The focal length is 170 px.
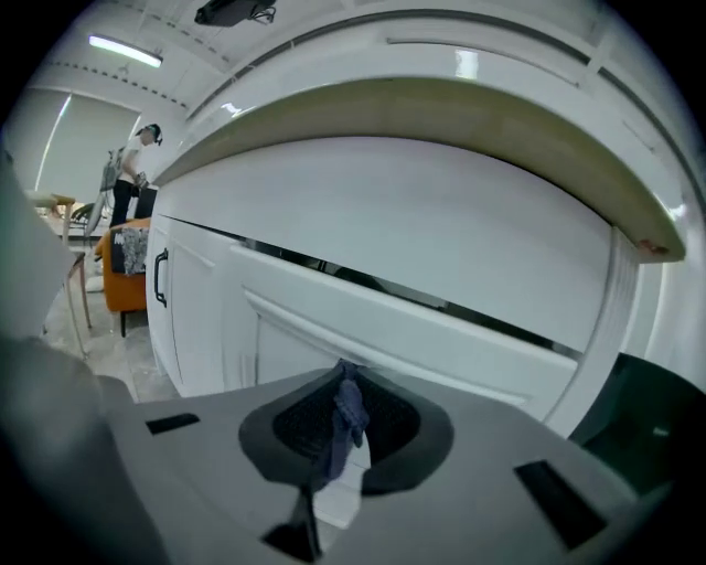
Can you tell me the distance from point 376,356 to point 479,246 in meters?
0.081

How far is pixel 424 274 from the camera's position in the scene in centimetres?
8.2

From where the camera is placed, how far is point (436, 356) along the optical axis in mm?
80

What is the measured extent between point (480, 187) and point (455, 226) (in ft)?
0.090

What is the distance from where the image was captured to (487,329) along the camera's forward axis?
2.84 inches

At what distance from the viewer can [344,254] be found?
9.7 cm

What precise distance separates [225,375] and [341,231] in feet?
0.696

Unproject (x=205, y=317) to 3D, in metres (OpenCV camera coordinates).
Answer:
(-0.180, 0.040, 0.167)

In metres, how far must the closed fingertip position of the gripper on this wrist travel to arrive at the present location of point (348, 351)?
0.016

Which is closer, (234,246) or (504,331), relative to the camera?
(504,331)

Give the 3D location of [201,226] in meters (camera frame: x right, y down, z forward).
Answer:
(-0.196, -0.076, 0.168)

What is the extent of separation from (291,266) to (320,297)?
1.21 inches

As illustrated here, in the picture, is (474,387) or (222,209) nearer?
(474,387)

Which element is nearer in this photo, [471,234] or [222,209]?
[471,234]

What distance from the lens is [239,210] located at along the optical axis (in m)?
0.131

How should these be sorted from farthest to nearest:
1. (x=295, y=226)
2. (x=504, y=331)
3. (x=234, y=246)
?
(x=234, y=246)
(x=295, y=226)
(x=504, y=331)

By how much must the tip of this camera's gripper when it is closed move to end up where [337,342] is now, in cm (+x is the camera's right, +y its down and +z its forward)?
(-0.2, -1.8, -0.8)

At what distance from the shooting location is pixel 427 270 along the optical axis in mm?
81

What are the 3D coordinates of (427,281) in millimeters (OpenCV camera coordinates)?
(39, -2, 82)

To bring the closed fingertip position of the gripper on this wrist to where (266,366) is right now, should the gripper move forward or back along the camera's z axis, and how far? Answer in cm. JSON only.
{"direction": "forward", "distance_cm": 2.1}

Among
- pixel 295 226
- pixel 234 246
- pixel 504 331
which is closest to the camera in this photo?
pixel 504 331

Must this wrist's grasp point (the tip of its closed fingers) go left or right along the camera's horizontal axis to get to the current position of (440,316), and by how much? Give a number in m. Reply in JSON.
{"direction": "right", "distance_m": 0.054}

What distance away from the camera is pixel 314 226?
10.3 centimetres

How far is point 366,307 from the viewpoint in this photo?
93 millimetres

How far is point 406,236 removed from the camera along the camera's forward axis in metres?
0.084

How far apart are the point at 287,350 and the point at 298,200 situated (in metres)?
0.109

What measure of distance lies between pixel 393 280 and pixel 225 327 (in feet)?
0.562
